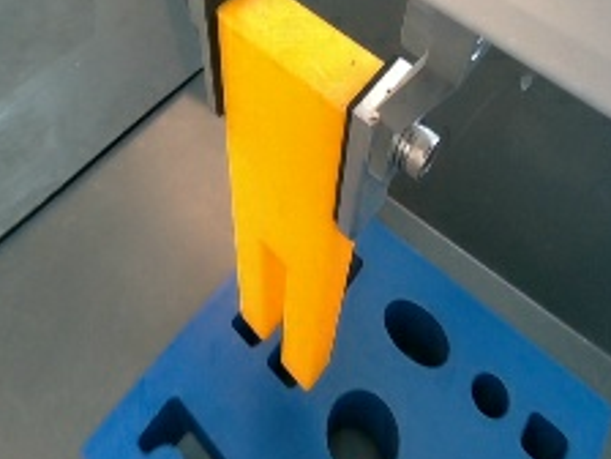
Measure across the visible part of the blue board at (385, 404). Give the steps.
True span ~ 29.6 cm
Endpoints: (118, 404), (606, 404)
Span in the image = 606 - 118 = 488 px
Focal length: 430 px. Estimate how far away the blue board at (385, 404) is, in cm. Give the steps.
Depth = focal length * true span / span in the image = 430 * 29.6 / 488 = 26.1 cm
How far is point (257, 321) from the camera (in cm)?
23.0
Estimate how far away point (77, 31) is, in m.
0.441
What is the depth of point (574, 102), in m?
0.285
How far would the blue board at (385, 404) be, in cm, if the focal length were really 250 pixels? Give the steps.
Depth = focal length * true span / span in the image = 250 * 29.6 / 488 = 15.2 cm
